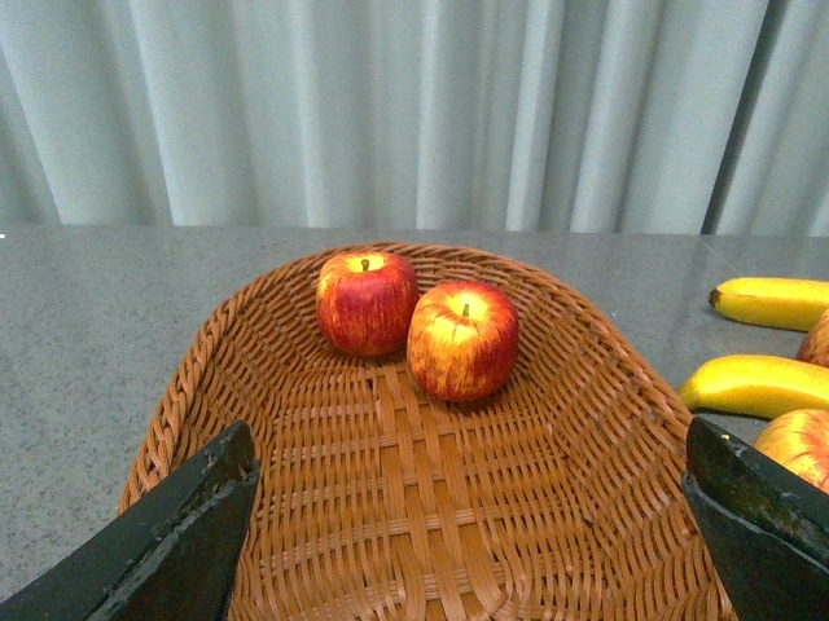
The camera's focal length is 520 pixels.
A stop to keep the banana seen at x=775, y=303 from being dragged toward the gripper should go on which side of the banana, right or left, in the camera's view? Left
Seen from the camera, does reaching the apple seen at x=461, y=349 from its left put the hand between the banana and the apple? No
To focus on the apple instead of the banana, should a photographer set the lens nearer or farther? Nearer
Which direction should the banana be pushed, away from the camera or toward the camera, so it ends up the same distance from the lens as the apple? Toward the camera
